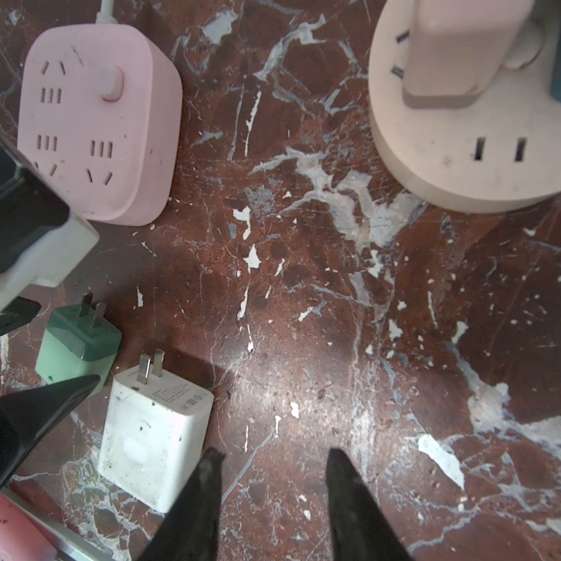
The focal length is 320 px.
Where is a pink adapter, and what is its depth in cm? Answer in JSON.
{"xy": [102, 84], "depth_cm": 16.6}
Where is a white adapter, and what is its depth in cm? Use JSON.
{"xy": [158, 410], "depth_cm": 16.9}
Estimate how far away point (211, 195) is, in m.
0.186
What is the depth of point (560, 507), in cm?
13.9
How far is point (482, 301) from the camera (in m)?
0.144
